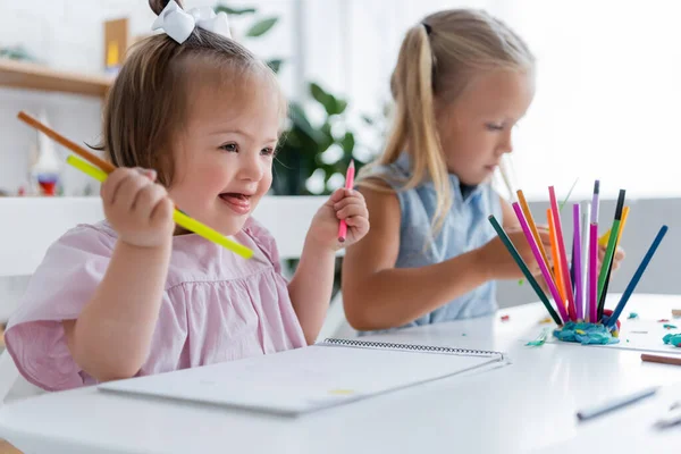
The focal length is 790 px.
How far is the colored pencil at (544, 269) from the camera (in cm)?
83.8
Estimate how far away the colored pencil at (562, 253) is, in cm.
84.2
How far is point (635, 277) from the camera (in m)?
0.81
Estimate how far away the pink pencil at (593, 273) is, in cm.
82.5
